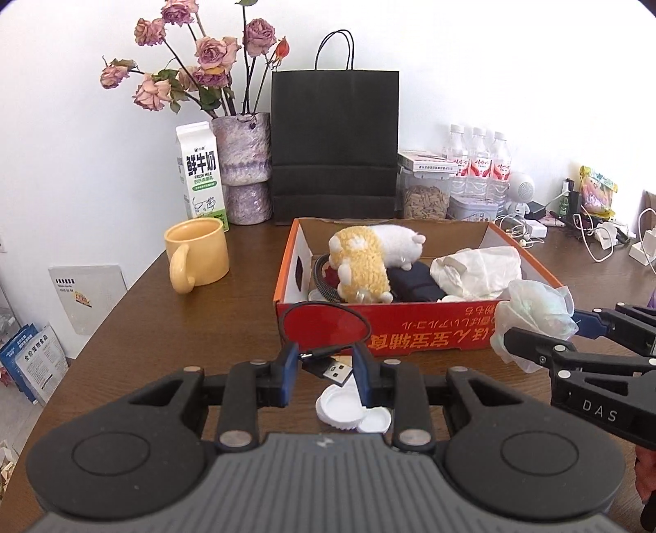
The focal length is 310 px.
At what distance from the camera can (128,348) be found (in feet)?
1.01

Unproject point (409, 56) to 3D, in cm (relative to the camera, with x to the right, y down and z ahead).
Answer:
(19.0, -49.8, 55.3)

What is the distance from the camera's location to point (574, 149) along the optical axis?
2.039ft

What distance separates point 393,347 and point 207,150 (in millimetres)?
485

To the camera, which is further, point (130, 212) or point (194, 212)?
point (130, 212)

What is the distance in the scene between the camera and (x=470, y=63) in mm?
548

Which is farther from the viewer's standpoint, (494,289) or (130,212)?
(130,212)

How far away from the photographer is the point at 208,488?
0.138 ft

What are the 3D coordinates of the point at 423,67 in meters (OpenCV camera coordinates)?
(0.224, -0.478, 0.565)

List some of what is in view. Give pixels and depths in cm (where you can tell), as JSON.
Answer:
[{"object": "yellow mug", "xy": [197, 253], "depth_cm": 40.4}, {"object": "red cardboard box", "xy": [410, 333], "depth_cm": 28.6}, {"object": "black paper bag", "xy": [334, 143], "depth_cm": 56.4}, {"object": "white crumpled bag", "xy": [479, 267], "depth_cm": 32.6}, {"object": "black USB cable", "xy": [328, 366]}, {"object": "milk carton", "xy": [201, 176], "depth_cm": 53.7}]

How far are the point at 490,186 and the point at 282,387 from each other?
74.1 centimetres

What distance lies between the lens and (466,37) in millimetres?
513

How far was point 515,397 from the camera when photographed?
0.07 m

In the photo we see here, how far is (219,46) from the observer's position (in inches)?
14.92

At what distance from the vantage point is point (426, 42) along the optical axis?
53.1 centimetres

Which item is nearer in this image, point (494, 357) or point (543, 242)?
point (494, 357)

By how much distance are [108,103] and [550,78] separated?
1211mm

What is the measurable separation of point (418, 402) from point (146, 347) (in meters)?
0.34
